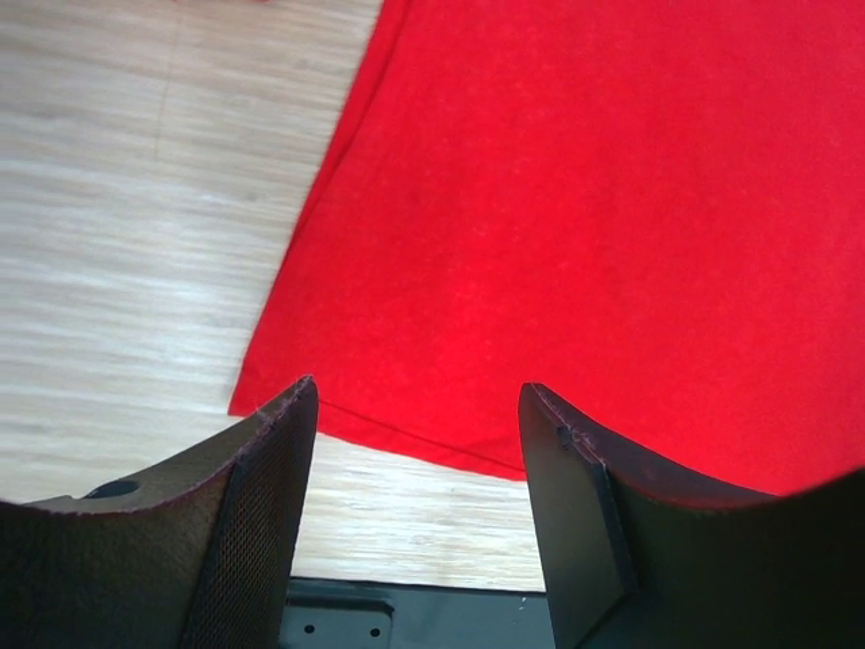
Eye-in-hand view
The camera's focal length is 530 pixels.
the red cloth near (599,202) side relative to gripper (left/right): right
tool tip to the red cloth near (599,202) along axis (m): 0.161
